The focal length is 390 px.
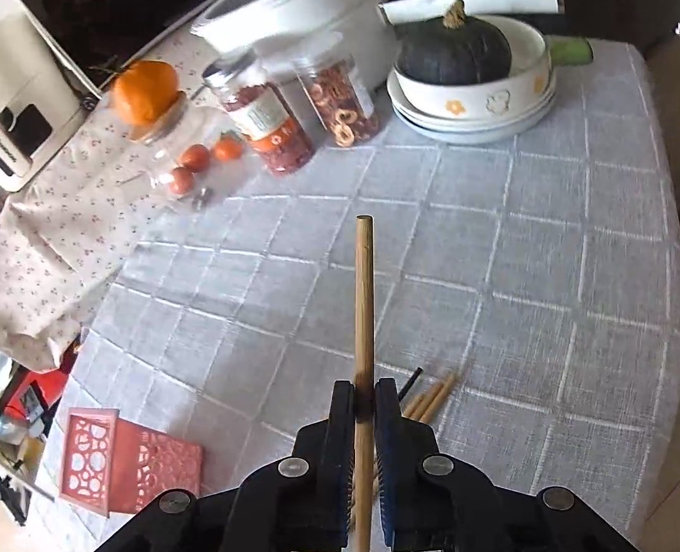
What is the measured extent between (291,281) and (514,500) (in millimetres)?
289

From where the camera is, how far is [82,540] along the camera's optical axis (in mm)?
286

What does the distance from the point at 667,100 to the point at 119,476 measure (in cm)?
103.6

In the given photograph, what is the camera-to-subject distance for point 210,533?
0.06m

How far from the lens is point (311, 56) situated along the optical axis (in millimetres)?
324

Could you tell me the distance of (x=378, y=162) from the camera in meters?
0.37

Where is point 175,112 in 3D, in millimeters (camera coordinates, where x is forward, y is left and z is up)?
(374, 184, 181)

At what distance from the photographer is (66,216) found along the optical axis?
0.58 meters

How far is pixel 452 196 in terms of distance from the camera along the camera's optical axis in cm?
31.6

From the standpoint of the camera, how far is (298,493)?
2.86 inches

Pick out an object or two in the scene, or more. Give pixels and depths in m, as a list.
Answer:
- jars [276,115]: 0.364 m

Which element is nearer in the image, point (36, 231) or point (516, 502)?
point (516, 502)

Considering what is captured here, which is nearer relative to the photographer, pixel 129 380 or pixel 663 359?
pixel 663 359

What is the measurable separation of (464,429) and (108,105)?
67.7 cm

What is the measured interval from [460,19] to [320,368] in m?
0.32

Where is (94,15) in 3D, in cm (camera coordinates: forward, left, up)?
(38.4, 36.6, 38.4)

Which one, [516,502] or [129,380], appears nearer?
[516,502]

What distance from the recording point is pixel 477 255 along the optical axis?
0.919 feet
